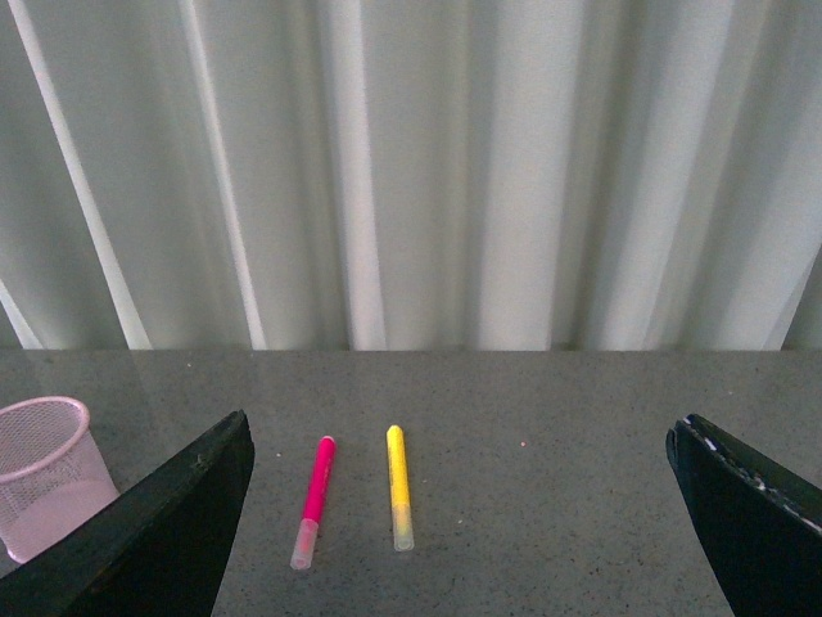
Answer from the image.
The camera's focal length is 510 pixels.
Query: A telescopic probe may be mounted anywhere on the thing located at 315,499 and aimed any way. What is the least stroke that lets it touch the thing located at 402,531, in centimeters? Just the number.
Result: 5
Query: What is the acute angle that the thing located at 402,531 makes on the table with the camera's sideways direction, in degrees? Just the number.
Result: 85
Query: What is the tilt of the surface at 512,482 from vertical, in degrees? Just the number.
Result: 90
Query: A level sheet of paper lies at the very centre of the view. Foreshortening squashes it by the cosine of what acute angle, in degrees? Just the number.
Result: 62
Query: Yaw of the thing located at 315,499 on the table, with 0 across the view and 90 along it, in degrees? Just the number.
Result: 89
